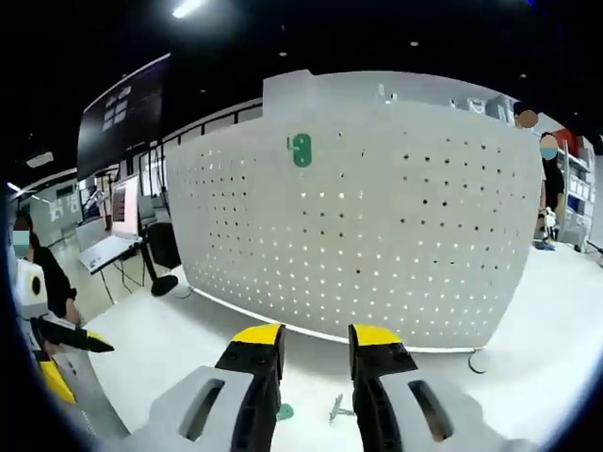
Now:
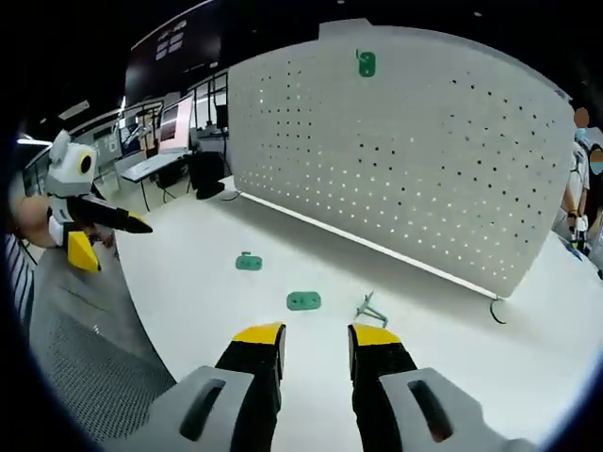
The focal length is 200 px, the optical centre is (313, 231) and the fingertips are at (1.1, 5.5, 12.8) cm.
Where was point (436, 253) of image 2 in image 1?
[406, 326]
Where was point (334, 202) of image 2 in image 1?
[286, 293]
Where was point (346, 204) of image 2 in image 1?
[299, 294]
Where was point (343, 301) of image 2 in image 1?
[314, 407]
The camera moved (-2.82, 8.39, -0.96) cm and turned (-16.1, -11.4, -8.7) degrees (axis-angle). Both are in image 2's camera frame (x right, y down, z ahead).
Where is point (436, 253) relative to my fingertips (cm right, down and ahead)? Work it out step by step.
Same point in image 1: (406, 326)
Lens distortion: too large to triangulate
Depth by eye ≈ 28.7 cm
Right of the camera ≈ 20.6 cm
Down from the camera ≈ 3.8 cm
Offset = (right, down, depth) - fingertips = (20.6, 3.8, 28.7) - (1.1, 5.5, 12.8) = (19.5, -1.7, 15.9) cm
Would the fingertips close on that exact spot? no
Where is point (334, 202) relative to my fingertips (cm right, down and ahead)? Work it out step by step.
Same point in image 1: (286, 293)
Lens distortion: too large to triangulate
Depth by eye ≈ 36.9 cm
Right of the camera ≈ 4.1 cm
Down from the camera ≈ -5.3 cm
Offset = (right, down, depth) - fingertips = (4.1, -5.3, 36.9) - (1.1, 5.5, 12.8) = (3.0, -10.8, 24.1) cm
Would the fingertips close on that exact spot? no
